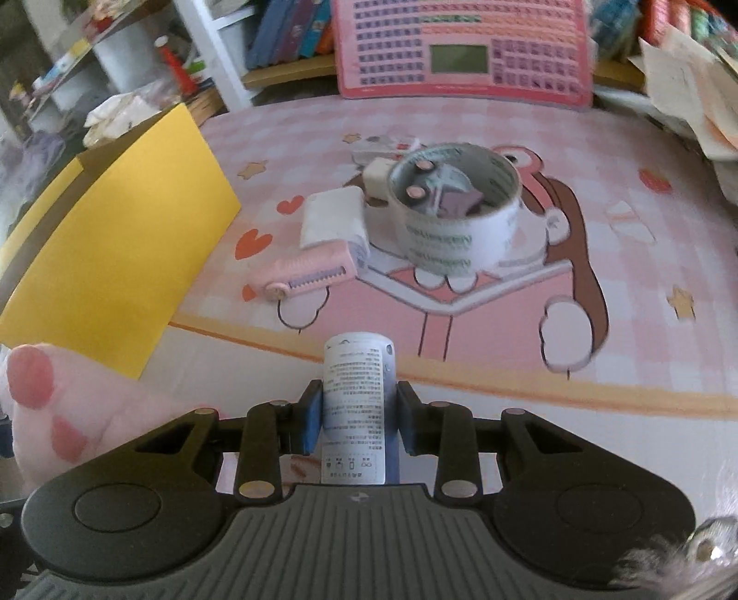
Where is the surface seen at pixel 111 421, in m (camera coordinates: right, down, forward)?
(-0.087, 0.040, 0.094)

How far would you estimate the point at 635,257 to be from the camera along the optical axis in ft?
0.58

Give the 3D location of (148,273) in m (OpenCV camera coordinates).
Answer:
(-0.154, -0.026, 0.221)

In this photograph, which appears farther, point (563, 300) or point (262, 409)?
point (563, 300)

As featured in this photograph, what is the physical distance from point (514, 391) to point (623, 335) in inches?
3.10

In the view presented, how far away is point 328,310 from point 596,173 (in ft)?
0.84

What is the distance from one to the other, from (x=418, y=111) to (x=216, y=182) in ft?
0.77

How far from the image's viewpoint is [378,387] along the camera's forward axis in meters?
0.13

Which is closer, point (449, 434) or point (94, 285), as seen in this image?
point (449, 434)

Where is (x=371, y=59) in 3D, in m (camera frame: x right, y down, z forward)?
(0.018, -0.314, 0.355)

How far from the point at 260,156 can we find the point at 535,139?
0.975 ft

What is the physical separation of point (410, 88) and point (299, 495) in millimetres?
437

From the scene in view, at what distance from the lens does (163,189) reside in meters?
0.22

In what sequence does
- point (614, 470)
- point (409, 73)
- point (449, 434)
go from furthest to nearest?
point (409, 73) > point (449, 434) > point (614, 470)

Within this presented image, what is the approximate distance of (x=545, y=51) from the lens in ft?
0.87

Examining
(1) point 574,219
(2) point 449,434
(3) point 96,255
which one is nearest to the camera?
(2) point 449,434

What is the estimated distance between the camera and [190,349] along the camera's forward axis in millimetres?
225

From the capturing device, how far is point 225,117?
493 mm

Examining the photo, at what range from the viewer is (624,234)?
0.624ft

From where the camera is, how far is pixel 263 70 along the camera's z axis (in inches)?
19.27

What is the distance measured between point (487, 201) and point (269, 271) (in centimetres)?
14.4

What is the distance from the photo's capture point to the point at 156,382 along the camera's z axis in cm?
21.6

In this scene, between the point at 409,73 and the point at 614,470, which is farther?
the point at 409,73
